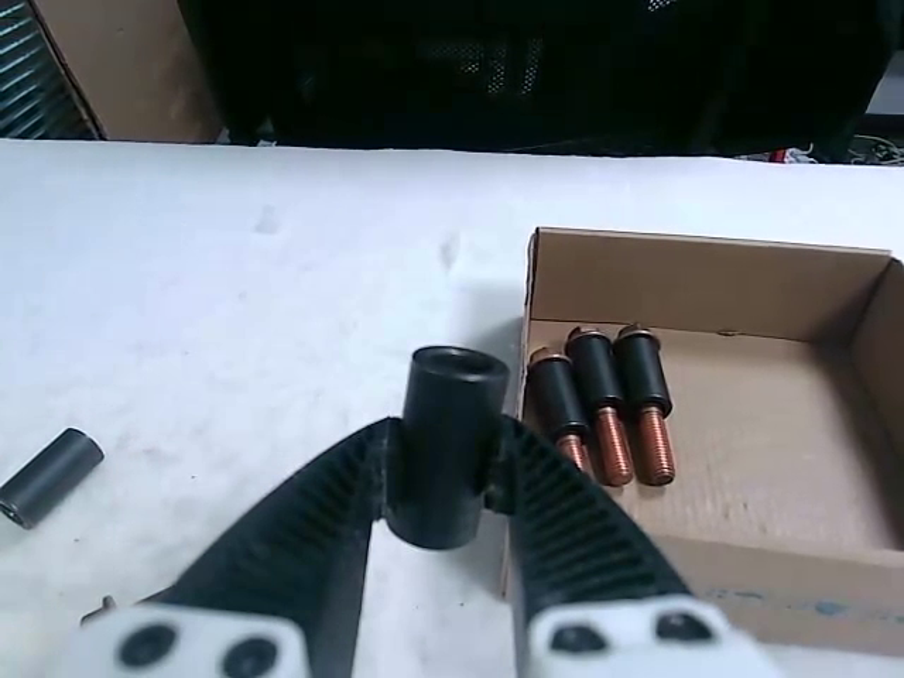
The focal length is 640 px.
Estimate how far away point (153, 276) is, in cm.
33.1
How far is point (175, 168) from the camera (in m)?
0.42
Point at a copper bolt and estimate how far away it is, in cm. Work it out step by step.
Pixel: (651, 423)
Opposite edges: (648, 406), (663, 484)
Size in pixels = √((663 − 648)² + (484 − 406)²) = 79 px
Actual size ≈ 3.0 cm
Distance = focal length × actual size ÷ size in pixels = 640 × 3.0 ÷ 79 = 24.3 cm
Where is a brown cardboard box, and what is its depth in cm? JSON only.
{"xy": [127, 55], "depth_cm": 98.3}
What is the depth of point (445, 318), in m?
0.30
